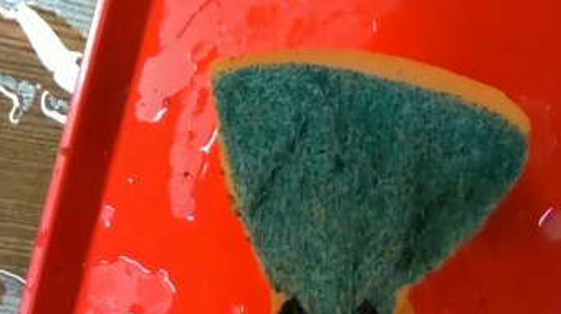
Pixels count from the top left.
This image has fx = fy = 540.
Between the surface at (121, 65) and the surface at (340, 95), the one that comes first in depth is the surface at (340, 95).
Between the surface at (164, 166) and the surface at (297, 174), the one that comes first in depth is the surface at (297, 174).
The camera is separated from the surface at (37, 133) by 20 centimeters.
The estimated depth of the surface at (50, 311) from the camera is 19 centimeters.
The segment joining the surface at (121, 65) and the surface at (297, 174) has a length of 13 centimeters.
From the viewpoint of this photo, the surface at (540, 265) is 20 centimeters away.
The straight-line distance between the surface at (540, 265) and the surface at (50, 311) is 18 centimeters.
